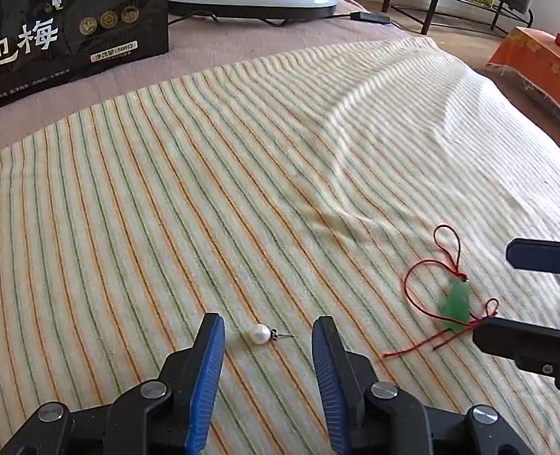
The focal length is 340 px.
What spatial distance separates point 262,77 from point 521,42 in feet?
5.13

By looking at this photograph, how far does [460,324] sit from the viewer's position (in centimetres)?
15.4

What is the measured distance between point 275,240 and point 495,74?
1747mm

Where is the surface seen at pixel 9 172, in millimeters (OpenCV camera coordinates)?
(-179, -39, 176)

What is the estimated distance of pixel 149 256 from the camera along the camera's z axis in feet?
0.51

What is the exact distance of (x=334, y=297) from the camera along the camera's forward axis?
0.15 meters

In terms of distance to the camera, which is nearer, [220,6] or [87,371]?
[87,371]

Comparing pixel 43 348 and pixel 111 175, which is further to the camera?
pixel 111 175

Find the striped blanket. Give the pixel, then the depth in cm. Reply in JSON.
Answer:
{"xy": [207, 177], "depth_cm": 19.0}

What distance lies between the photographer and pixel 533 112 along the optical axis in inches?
46.45

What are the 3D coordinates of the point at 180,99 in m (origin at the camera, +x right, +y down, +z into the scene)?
(-0.072, -0.095, 0.235)

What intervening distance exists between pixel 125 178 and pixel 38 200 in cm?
5.6

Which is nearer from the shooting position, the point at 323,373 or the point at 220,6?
the point at 323,373

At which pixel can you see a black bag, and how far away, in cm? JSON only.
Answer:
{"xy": [49, 12], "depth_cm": 20.5}

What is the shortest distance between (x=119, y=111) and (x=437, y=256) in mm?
230

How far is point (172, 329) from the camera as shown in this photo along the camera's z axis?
0.14m

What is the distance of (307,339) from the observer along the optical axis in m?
0.14

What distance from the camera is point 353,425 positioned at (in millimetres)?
68

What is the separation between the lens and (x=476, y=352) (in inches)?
5.74
